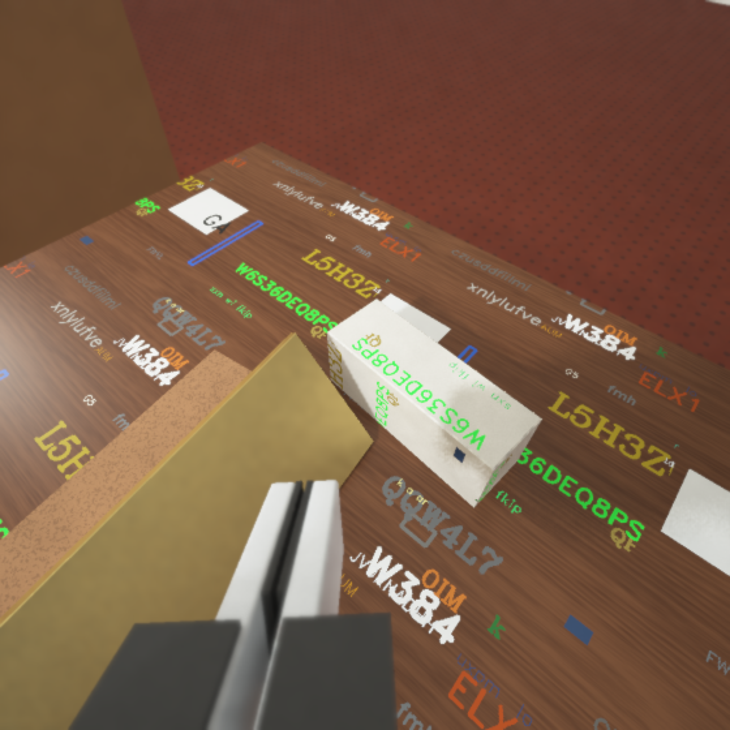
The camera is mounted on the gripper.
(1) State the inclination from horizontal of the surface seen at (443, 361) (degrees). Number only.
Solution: 0
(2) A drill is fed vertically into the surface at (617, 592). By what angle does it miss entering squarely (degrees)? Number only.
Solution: 0
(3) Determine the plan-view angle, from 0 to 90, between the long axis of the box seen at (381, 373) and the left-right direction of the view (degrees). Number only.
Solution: 46
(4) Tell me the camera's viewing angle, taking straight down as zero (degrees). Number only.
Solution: 38
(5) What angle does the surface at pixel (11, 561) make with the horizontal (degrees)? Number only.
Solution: 0
